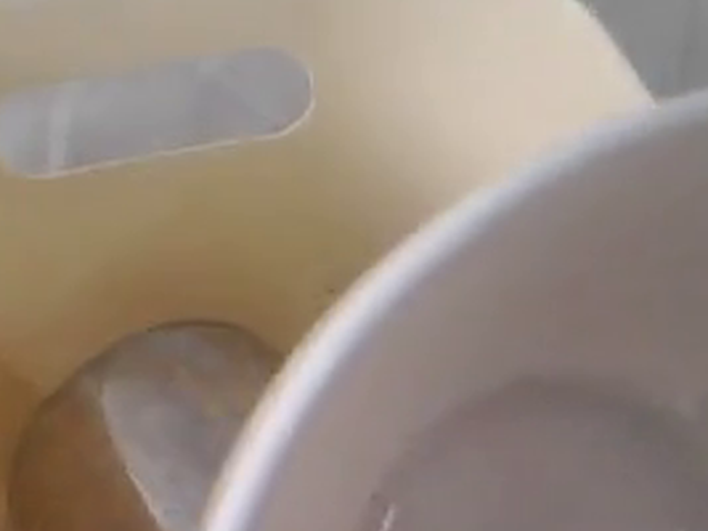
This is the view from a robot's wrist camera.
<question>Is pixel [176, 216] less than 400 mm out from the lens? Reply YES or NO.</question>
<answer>YES</answer>
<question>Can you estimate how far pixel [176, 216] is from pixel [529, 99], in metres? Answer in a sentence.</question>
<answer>Measured point to point, pixel [529, 99] and pixel [176, 216] are 0.111 m apart.</answer>
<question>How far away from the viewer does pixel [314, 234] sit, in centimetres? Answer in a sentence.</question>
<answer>Looking through the camera, pixel [314, 234] is about 34.7 cm away.</answer>
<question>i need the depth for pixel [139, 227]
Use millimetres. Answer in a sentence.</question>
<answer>Pixel [139, 227] has a depth from the camera of 344 mm.</answer>
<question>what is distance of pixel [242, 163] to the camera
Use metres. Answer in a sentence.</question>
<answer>Pixel [242, 163] is at a depth of 0.334 m.</answer>
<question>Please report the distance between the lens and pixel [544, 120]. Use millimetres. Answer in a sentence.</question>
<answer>The range from the camera to pixel [544, 120] is 267 mm.</answer>
